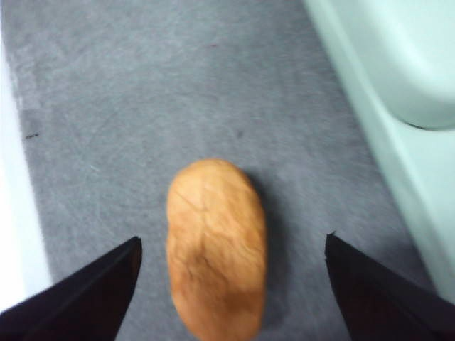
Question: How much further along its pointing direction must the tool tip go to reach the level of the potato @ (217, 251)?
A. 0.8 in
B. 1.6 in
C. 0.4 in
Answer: C.

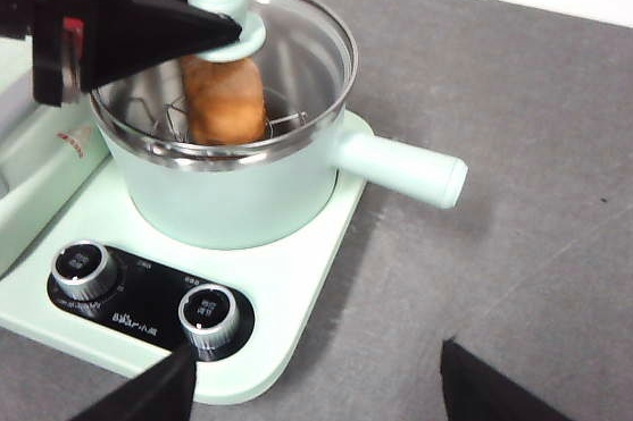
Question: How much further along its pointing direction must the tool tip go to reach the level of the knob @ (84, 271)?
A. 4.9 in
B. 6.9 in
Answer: B.

